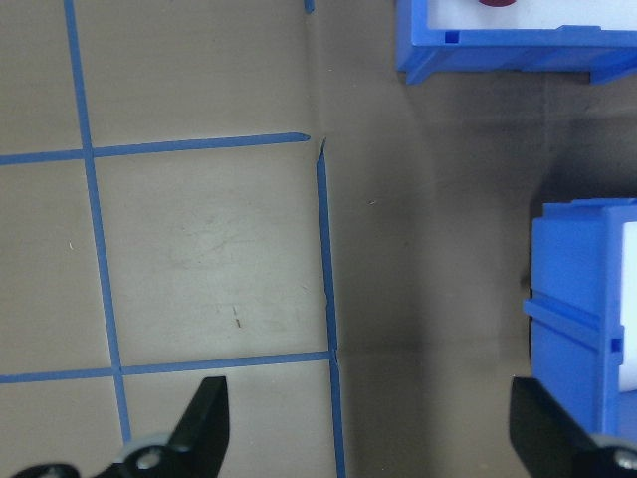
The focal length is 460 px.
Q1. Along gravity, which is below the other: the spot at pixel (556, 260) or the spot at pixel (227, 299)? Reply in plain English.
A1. The spot at pixel (227, 299) is lower.

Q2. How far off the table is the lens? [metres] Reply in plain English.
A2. The camera is at 0.486 metres.

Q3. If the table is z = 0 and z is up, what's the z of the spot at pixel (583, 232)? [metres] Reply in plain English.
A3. Its height is 0.111 metres.

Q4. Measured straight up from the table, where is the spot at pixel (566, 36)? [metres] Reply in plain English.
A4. Its height is 0.131 metres.

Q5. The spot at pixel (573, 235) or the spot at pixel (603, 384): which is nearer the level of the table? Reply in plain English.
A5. It's the spot at pixel (573, 235).

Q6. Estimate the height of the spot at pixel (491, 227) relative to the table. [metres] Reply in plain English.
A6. Its height is 0.000 metres.

